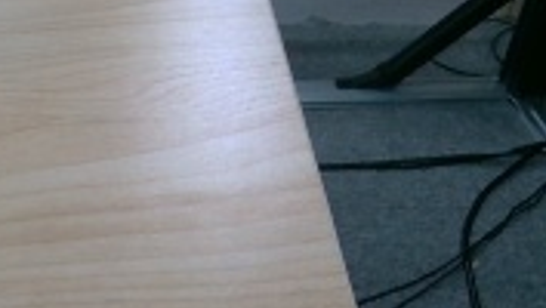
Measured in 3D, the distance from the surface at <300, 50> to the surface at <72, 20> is 136.7 cm.
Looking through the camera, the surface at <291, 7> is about 179.1 cm away.
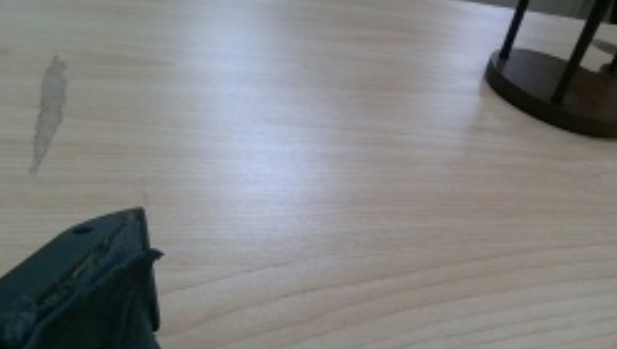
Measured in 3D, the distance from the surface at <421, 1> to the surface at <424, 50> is 13.4 cm.
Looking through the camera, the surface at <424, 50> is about 38.2 cm away.
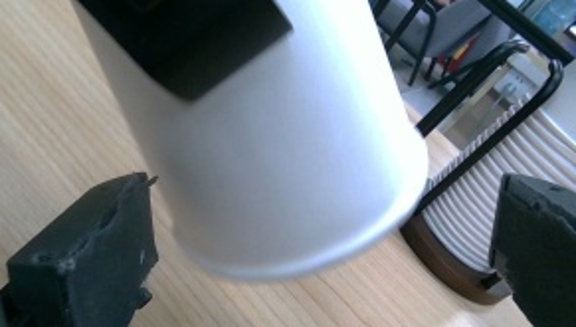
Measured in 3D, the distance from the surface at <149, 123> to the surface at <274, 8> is 4.0 cm.
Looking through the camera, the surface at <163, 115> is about 8.9 cm away.
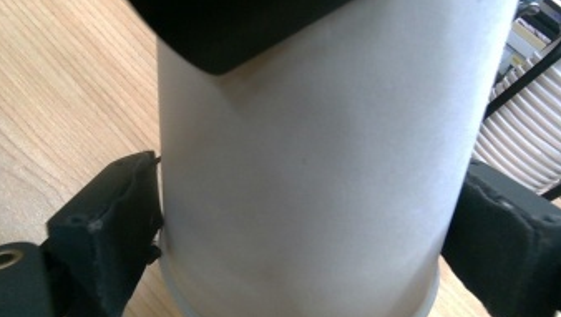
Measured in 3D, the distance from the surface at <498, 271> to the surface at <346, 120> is 4.7 cm.
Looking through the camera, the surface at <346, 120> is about 5.0 cm away.
